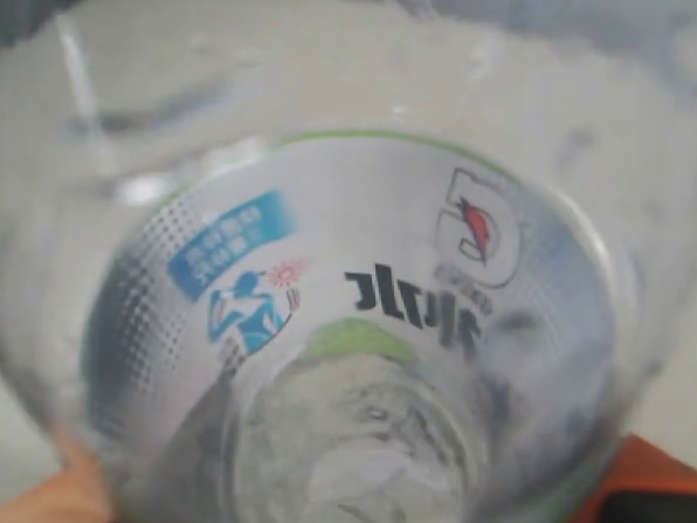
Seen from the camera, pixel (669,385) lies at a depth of 36.8 centimeters.
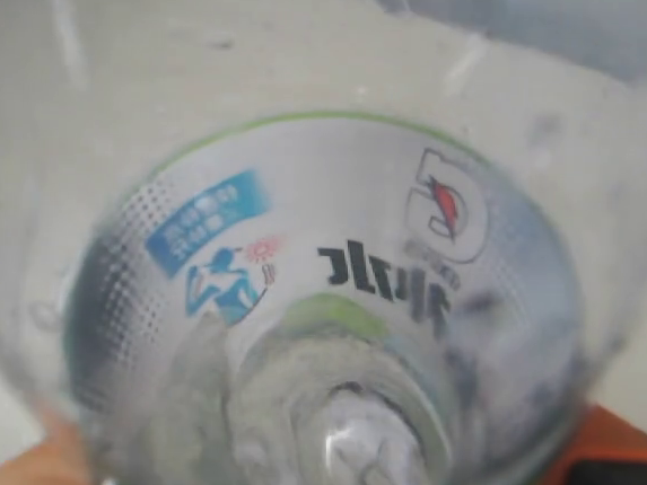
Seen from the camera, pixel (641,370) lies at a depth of 38.3 centimeters.
